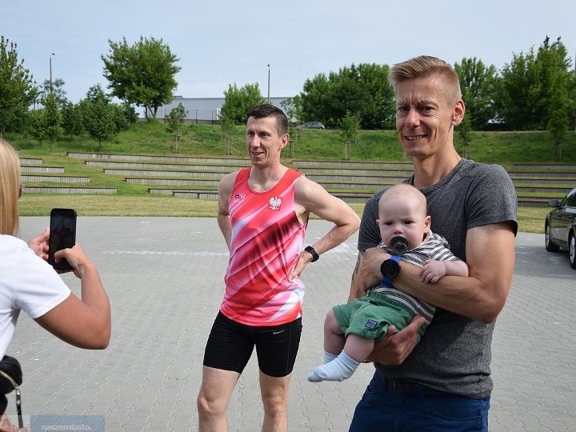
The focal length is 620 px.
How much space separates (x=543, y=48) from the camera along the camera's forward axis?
47017 millimetres

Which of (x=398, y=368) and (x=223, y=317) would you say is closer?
(x=398, y=368)

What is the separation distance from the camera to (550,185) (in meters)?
37.3

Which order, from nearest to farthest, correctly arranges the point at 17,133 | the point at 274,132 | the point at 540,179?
the point at 274,132, the point at 540,179, the point at 17,133

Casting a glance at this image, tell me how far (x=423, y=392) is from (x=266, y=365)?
66.0 inches

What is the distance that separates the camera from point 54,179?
33561 millimetres

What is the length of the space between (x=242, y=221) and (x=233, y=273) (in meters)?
0.34

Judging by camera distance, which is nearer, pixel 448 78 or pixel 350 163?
pixel 448 78

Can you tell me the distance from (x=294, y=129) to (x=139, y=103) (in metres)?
15.6

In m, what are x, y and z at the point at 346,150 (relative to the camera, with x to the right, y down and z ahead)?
(4.46, -4.94, 47.29)

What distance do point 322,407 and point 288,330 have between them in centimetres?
151

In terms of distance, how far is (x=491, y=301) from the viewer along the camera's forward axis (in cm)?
222

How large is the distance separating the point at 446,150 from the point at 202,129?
53.3 metres

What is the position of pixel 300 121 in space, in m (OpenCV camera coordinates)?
(1.02, -7.75, 51.01)

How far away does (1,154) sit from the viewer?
7.08 feet

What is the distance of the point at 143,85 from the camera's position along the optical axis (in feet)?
182

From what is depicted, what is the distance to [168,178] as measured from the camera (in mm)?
36225

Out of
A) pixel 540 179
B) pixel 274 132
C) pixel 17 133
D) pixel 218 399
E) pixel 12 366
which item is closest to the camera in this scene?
pixel 12 366

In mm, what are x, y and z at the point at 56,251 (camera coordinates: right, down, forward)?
(-952, 146, 2584)

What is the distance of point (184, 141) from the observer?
51012mm

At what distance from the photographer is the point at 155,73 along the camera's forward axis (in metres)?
55.3

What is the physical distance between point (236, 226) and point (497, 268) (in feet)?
7.07

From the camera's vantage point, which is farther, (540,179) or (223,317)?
(540,179)
